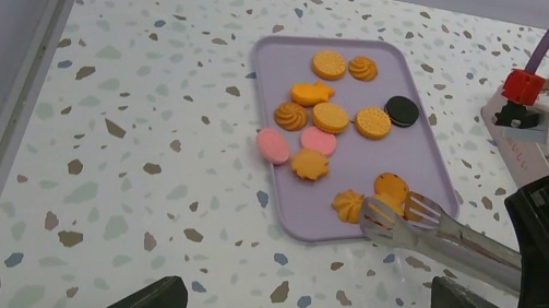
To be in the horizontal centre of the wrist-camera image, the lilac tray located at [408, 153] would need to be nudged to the left.
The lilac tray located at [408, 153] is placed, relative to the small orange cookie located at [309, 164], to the right in this shot.
